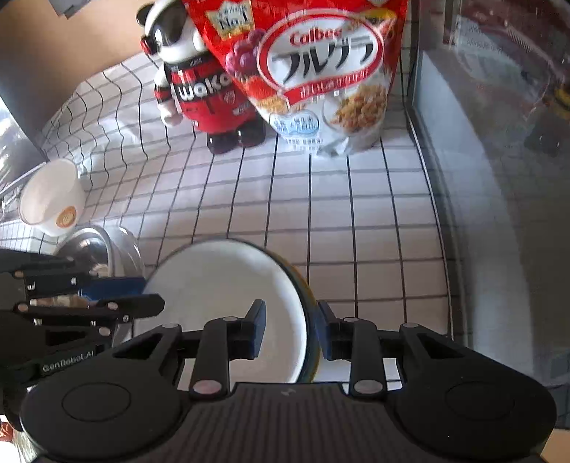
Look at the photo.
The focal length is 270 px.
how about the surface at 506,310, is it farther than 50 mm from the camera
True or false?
True.
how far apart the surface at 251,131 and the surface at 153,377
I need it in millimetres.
362
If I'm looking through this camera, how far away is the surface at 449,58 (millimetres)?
211
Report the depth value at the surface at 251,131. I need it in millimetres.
369
